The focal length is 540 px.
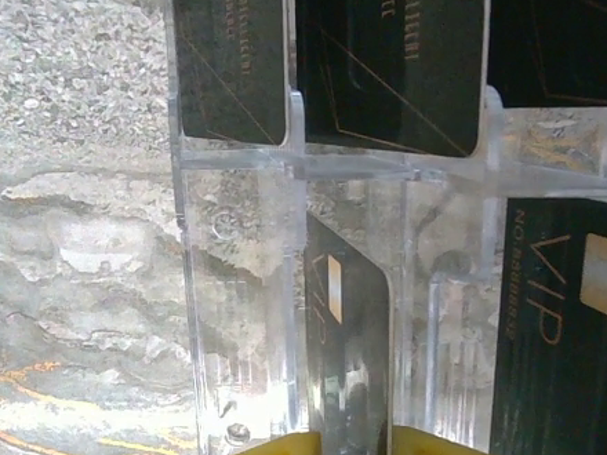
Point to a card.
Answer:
(348, 332)

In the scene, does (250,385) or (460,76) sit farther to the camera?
(250,385)

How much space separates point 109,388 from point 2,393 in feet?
0.096

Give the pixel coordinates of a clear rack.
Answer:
[235,332]

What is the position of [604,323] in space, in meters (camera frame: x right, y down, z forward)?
(0.044, 0.014, 0.075)

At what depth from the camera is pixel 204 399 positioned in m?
0.155

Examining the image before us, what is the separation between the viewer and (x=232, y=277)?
147 millimetres

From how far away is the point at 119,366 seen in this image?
152 millimetres

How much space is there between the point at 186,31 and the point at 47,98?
40mm

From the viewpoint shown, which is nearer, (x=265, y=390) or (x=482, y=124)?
(x=482, y=124)

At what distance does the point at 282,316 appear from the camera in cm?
15.0

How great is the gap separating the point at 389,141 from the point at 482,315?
0.078 metres

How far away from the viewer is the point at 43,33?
134 millimetres

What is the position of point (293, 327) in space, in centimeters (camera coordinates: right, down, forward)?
(-0.3, 2.8, 15.0)

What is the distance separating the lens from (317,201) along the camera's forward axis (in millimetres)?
142

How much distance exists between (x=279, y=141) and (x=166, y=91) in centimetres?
5.4

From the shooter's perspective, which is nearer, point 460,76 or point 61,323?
point 460,76

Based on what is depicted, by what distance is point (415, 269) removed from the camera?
14.5 centimetres

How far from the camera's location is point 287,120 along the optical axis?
9.4 cm
